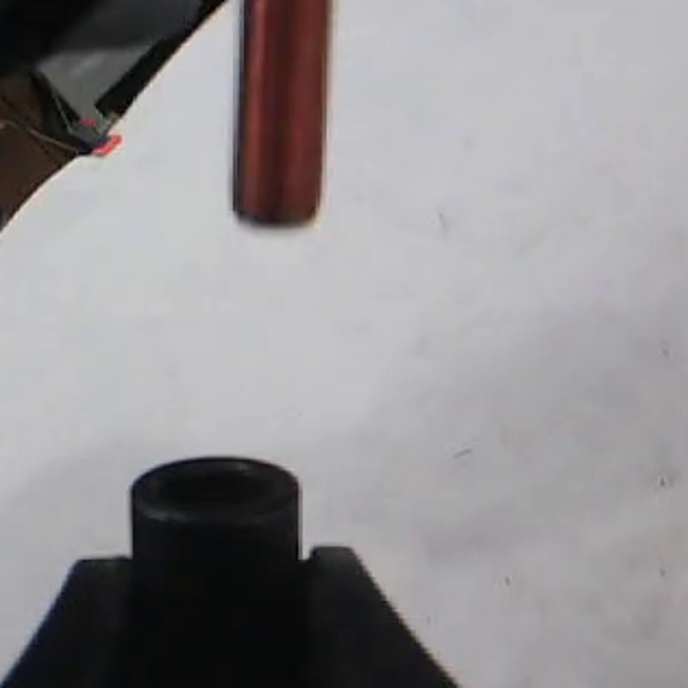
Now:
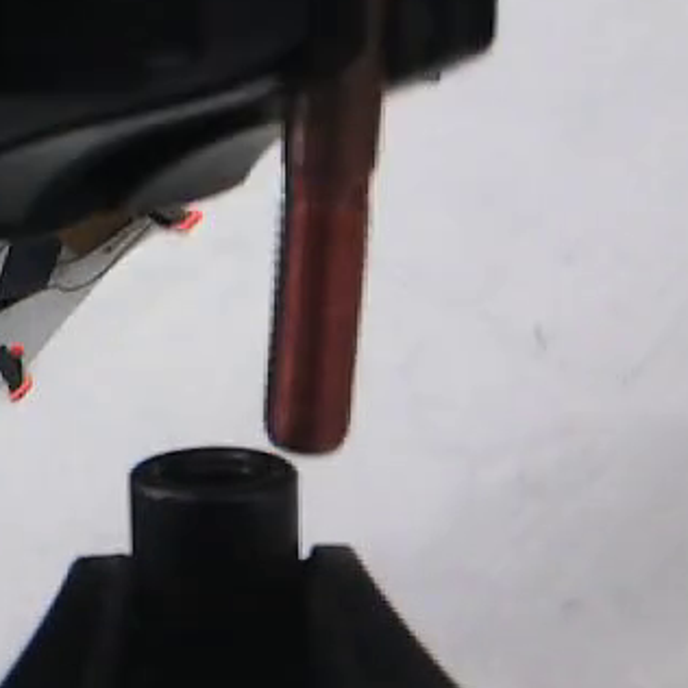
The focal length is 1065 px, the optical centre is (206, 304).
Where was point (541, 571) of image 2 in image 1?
[437, 429]
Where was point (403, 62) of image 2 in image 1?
moved
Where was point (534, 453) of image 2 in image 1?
[435, 325]
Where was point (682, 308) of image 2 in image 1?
[577, 181]
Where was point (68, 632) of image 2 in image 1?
on the gripper
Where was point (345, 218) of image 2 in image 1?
moved
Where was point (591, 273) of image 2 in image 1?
[493, 157]
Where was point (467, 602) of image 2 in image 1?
[367, 463]
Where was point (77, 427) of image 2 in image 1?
out of view
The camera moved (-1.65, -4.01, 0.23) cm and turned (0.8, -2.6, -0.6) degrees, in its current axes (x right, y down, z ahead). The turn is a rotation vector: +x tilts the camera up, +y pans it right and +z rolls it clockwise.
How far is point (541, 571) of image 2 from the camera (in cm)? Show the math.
Match in image 1: (437, 429)
Lens distortion: small
Without the rotation = (437, 429) rotated by (-0.8, 2.6, 0.6) degrees = (487, 448)
Parallax in y = 448 - 571 = -123 px
Pixels from centre = 448 - 304 = 144 px
Depth = (focal length * move down - pixels from centre * move ahead) / parallax = (1065 * (-4.01) - 144 * 0.23) / (-123) = (-4270.65 - 33.12) / (-123) = -4303.77 / (-123) = 35.0 cm
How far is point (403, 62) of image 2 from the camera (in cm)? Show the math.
Match in image 1: it moved, so can't triangulate
Depth by eye ~ 10.7 cm
